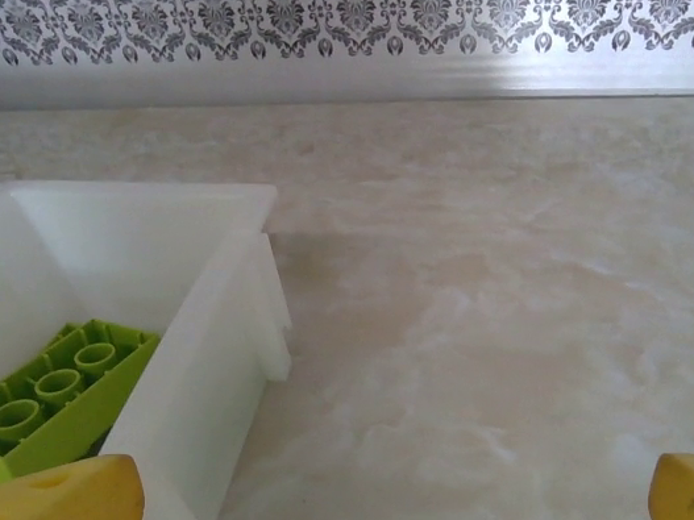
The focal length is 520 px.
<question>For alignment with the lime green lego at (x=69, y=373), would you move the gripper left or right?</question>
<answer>left</answer>
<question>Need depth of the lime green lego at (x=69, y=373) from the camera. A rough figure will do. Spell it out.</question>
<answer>one hundred ninety-seven millimetres</answer>
